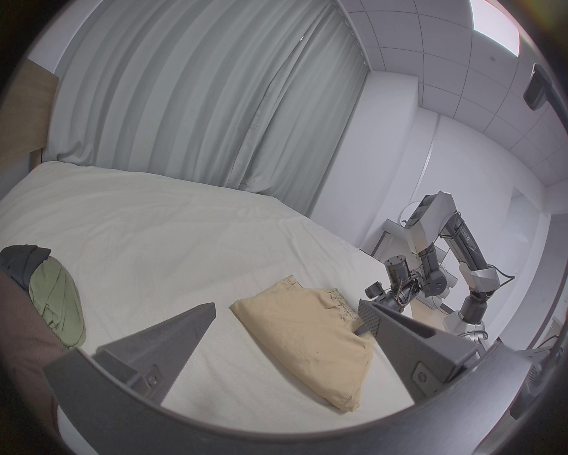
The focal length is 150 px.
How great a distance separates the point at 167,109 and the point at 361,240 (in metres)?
2.631

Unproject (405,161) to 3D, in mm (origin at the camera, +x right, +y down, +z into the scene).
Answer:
(1978, -1076, 1972)

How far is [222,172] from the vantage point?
118.0 centimetres

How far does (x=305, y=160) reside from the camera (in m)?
1.720

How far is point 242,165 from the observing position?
1210 millimetres

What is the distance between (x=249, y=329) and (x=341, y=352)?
0.164 meters

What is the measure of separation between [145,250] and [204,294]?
0.577 feet

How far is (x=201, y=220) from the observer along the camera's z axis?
512 mm

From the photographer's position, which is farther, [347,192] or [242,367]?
[347,192]

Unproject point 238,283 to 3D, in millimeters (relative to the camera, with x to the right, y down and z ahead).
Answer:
(-101, 123, 324)

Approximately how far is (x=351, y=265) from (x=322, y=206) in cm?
156.2

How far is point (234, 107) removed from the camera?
3.026 ft

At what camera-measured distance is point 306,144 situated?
154.2 cm

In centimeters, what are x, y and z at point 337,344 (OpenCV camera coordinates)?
(9.5, 20.8, 22.4)

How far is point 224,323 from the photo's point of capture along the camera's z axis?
0.223 m

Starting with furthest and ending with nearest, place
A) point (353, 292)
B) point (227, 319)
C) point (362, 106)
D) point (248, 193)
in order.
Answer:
point (362, 106) > point (248, 193) > point (353, 292) > point (227, 319)

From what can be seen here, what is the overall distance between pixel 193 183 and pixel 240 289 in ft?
3.046

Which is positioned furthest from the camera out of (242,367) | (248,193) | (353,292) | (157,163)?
(248,193)

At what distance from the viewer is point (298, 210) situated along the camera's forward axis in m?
2.082

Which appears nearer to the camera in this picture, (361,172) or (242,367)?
(242,367)

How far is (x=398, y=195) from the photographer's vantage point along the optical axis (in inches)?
82.15

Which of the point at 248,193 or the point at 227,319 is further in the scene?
the point at 248,193

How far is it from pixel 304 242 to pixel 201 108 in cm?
106.7
